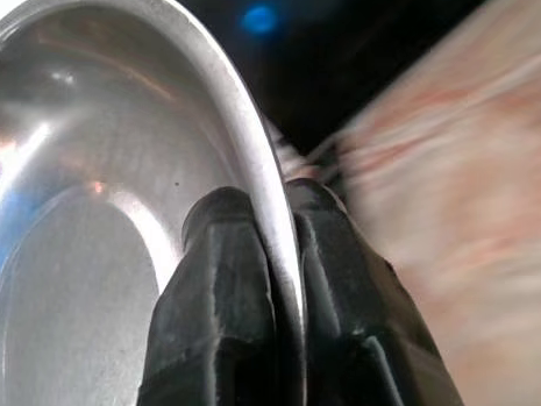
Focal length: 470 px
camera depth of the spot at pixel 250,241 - 2.7 inches
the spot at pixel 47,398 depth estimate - 5.3 inches
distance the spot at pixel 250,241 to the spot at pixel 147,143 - 3.0 inches
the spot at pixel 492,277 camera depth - 13.2 inches
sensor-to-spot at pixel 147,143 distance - 5.3 inches
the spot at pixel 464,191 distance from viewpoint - 17.7 inches
